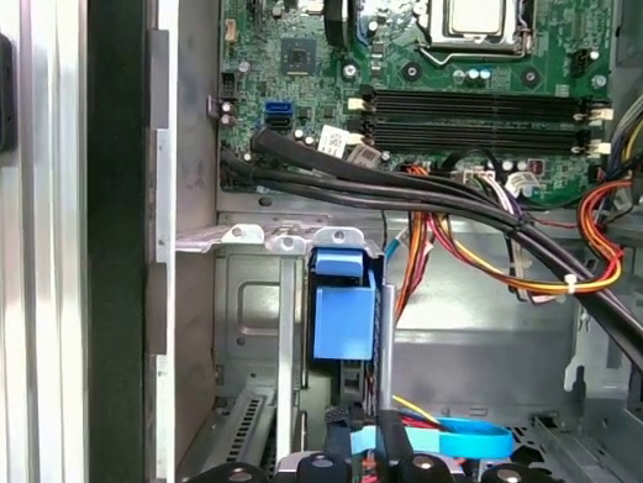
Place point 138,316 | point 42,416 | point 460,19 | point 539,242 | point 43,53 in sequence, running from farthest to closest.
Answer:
point 42,416 > point 43,53 > point 460,19 > point 539,242 > point 138,316

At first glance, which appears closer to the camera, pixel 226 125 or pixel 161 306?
pixel 161 306

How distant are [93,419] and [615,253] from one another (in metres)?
0.254

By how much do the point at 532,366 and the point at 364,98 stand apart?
21.5 cm

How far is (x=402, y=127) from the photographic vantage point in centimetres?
30.1

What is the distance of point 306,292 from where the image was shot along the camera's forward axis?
0.181 meters

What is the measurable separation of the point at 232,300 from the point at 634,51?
0.982ft

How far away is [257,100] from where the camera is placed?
0.307 metres

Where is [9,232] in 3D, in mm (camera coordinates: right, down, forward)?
(-214, -6, 338)

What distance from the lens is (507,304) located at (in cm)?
33.1

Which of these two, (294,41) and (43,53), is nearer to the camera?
(294,41)

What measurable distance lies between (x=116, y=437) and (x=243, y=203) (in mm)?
184

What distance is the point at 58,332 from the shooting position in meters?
0.343

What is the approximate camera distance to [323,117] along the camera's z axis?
30.7 cm

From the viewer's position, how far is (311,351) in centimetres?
17.9

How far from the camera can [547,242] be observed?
24.3cm

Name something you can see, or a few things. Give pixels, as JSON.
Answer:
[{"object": "flat blue data cable", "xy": [447, 439]}]

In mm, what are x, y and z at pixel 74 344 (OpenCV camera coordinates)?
(-172, 71, 343)
